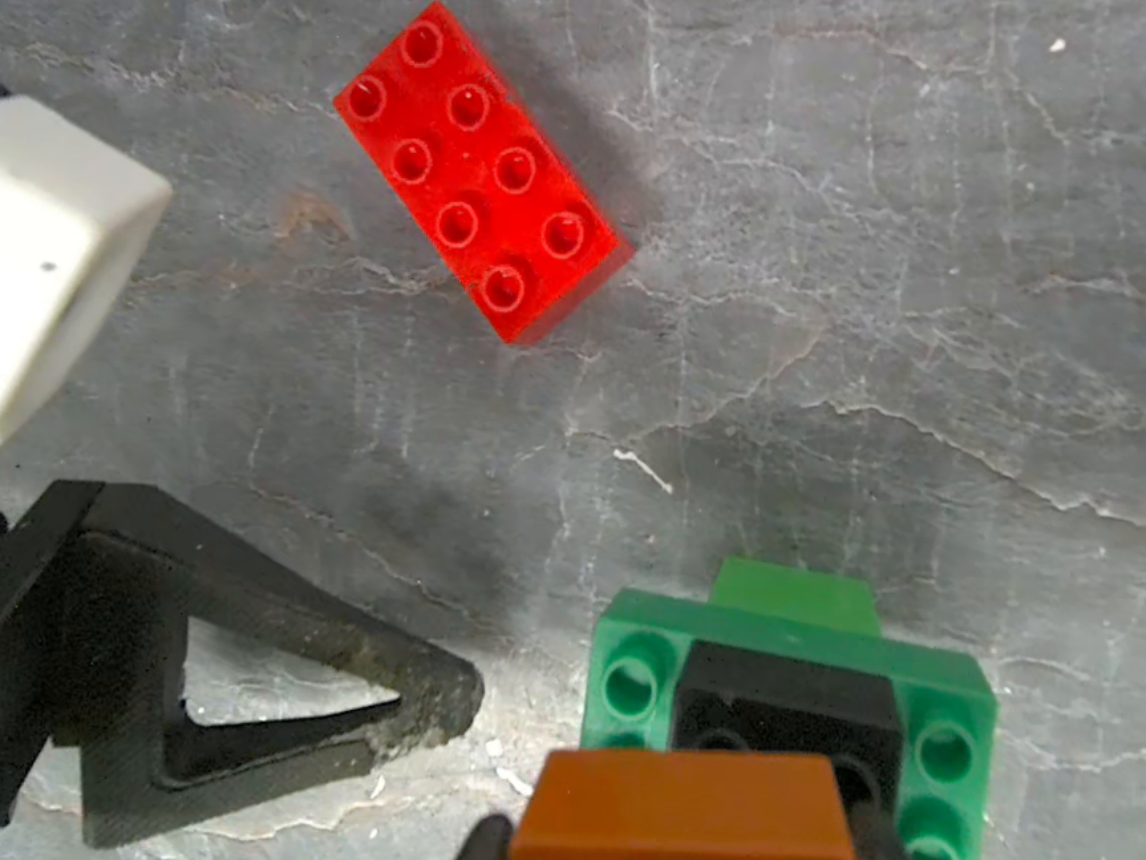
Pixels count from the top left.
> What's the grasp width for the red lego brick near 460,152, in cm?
3.2
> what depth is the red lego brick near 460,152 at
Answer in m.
0.188
